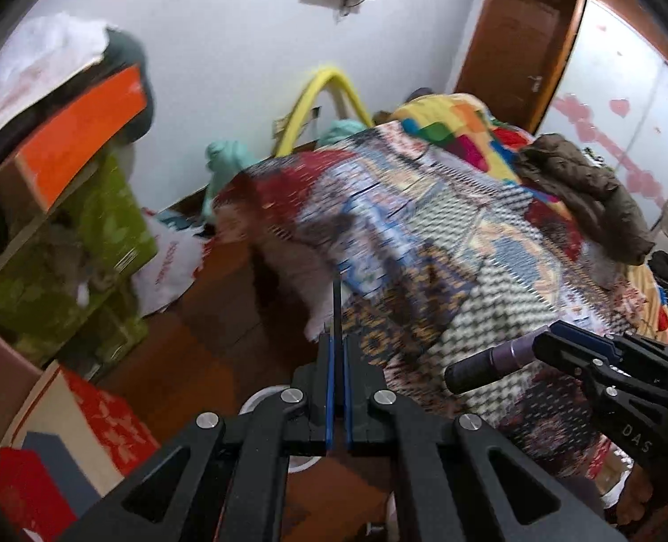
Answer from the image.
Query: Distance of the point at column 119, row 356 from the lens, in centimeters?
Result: 61.2 centimeters.
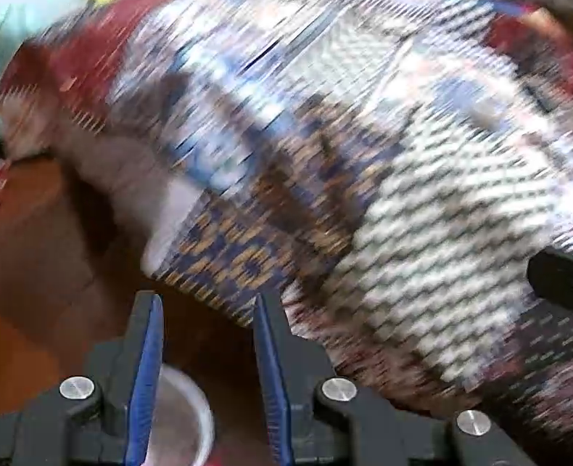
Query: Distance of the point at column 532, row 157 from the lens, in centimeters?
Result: 47.0 centimeters.
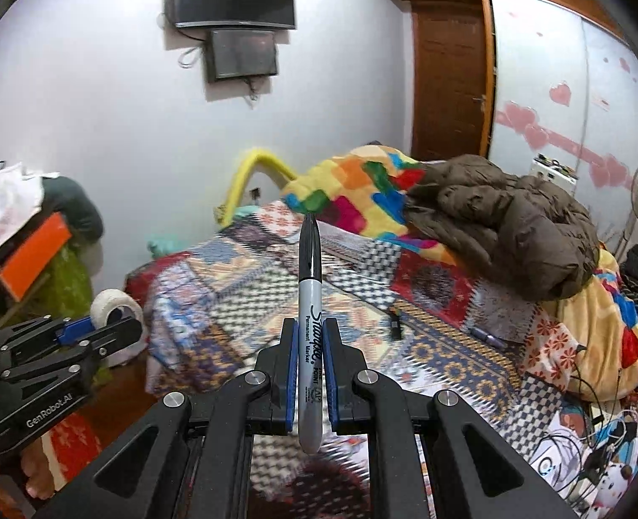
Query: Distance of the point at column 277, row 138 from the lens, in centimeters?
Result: 145.7 centimeters.
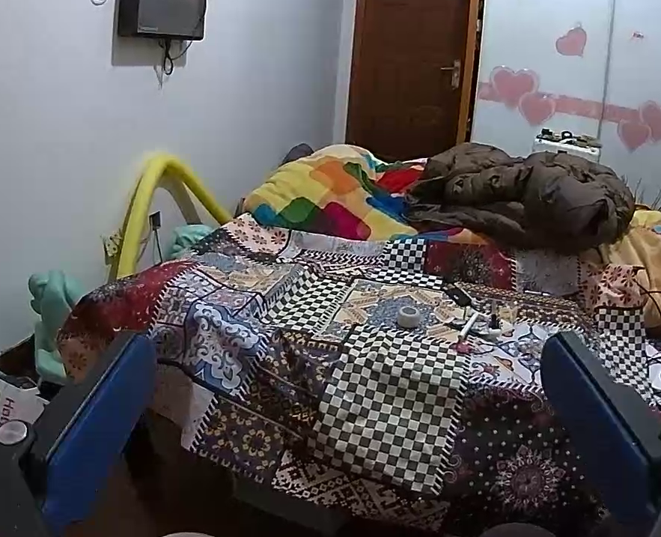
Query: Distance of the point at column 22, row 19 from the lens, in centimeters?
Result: 90.0 centimeters.
